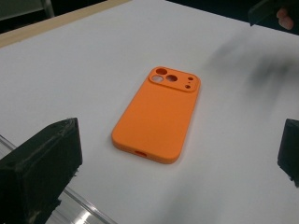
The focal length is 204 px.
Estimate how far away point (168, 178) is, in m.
0.193
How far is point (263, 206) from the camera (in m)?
0.184
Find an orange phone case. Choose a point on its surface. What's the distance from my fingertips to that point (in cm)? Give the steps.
Where the fingertips would meet: at (178, 125), depth ~ 11.4 cm
Orange phone case: at (157, 114), depth ~ 23.7 cm
Ahead = object depth - fingertip depth = 23.7 - 11.4 = 12.3 cm
Right of the fingertips ~ -1.5 cm
Down from the fingertips ~ -0.5 cm
Distance = sqrt(ahead**2 + right**2 + down**2) = sqrt(12.3**2 + (-1.5)**2 + (-0.5)**2) = 12.4 cm
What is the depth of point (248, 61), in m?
0.373
